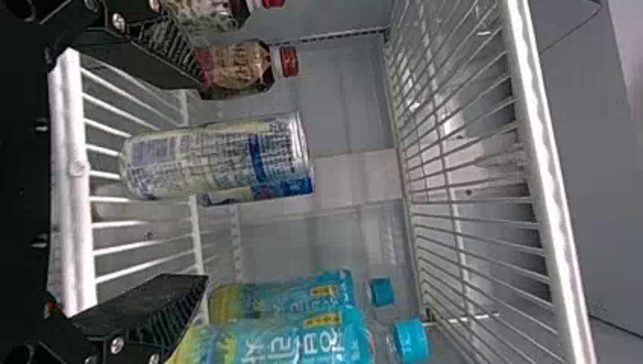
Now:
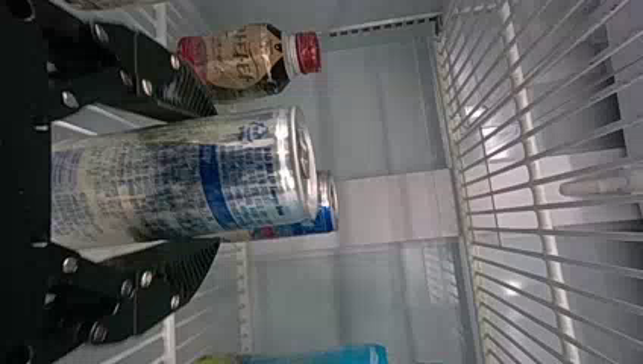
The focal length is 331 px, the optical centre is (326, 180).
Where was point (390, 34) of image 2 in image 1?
[349, 41]
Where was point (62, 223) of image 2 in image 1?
[165, 180]
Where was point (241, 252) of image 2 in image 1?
[234, 217]
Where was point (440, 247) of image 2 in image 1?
[389, 209]
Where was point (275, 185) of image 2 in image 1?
[291, 156]
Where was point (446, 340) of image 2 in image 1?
[394, 277]
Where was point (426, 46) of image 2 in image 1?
[378, 51]
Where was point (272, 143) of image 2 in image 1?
[289, 133]
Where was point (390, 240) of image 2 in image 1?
[351, 202]
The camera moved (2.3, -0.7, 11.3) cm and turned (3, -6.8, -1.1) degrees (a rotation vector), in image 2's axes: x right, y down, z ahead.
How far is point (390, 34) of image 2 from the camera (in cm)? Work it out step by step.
Same point in image 1: (349, 41)
Lens distortion: small
Without the rotation = (349, 41) rotated by (-3, 6.8, 1.1) degrees = (391, 60)
Shift in y = 60 - 34 = 26 px
Pixels from centre = 60 - 180 = -120 px
Depth = (focal length · move down - pixels from centre · move ahead) / shift = (331 · (-0.7) - (-120) · 11.3) / 26 = (-231.7 - (-1356)) / 26 = 1124.3 / 26 = 43.2 cm
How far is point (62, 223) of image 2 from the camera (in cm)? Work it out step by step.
Same point in image 1: (165, 180)
Lens distortion: small
Without the rotation = (165, 180) rotated by (-3, 6.8, 1.1) degrees = (211, 194)
Shift in x = 211 - 62 = 149 px
Pixels from centre = 211 - 326 = -115 px
Depth = (focal length · move right - pixels from centre · move ahead) / shift = (331 · 2.3 - (-115) · 11.3) / 149 = (761.3 - (-1299.5)) / 149 = 2060.8 / 149 = 13.8 cm
